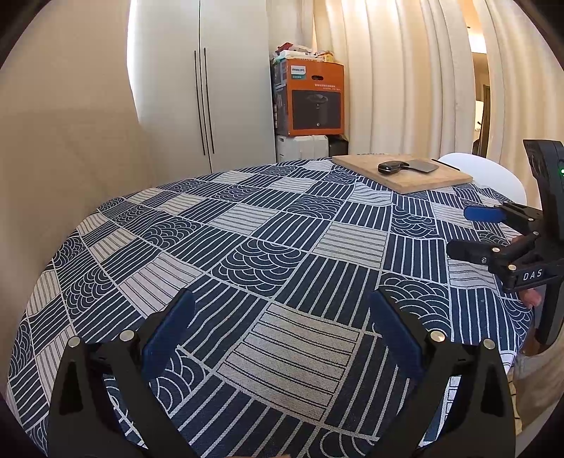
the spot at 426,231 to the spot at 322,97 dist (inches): 52
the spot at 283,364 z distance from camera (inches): 5
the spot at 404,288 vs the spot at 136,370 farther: spot at 404,288
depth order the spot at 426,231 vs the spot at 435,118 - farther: spot at 435,118
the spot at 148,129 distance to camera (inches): 46
